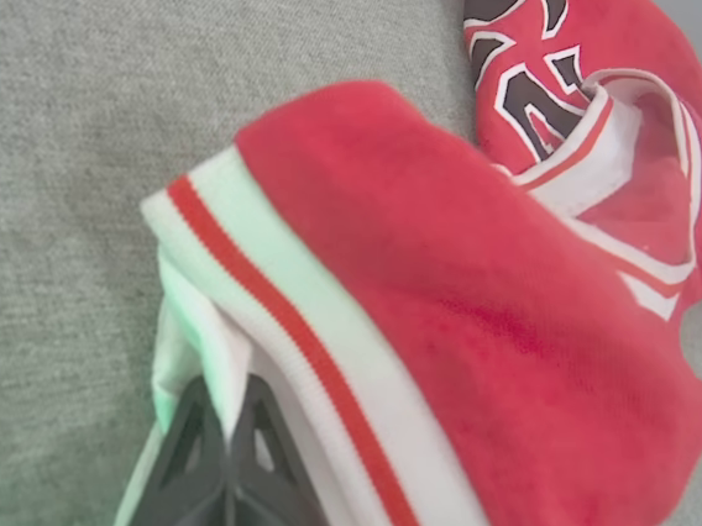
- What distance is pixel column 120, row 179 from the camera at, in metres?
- about 0.119 metres
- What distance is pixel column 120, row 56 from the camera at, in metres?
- about 0.128 metres
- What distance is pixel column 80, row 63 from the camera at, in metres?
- about 0.121 metres
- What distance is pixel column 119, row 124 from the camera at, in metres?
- about 0.123 metres
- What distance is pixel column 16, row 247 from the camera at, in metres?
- about 0.099 metres
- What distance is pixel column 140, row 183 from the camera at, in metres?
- about 0.122 metres
